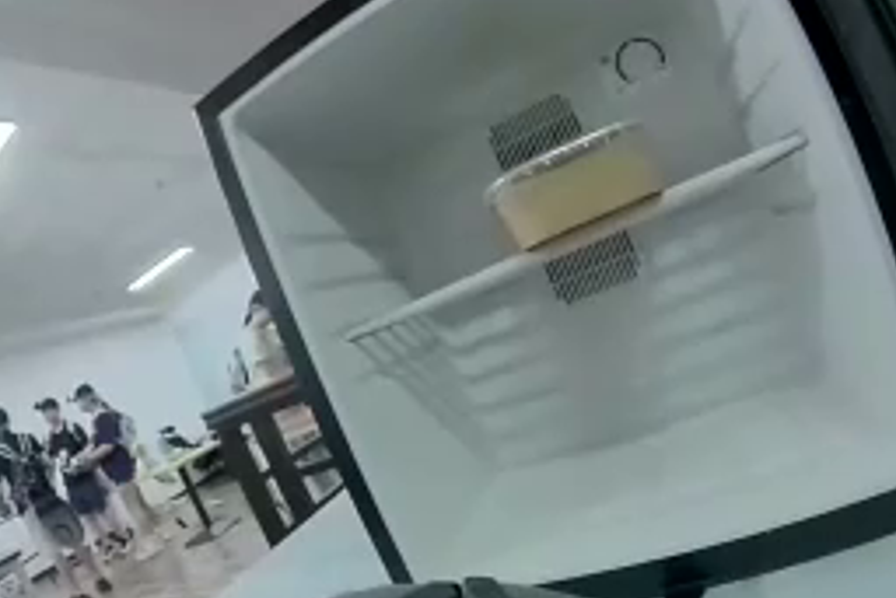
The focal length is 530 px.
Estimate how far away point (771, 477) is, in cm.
32.8
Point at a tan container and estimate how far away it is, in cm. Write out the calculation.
Pixel: (572, 183)
Opposite edges: (501, 217), (649, 153)
Size in the image = √((649 - 501)² + (217 - 153)²) = 161 px
True size ≈ 9.8 cm
Distance from the camera = focal length × true size / size in the image = 530 × 9.8 / 161 = 32.3 cm
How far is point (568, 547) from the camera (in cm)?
36.6
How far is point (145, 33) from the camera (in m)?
1.491
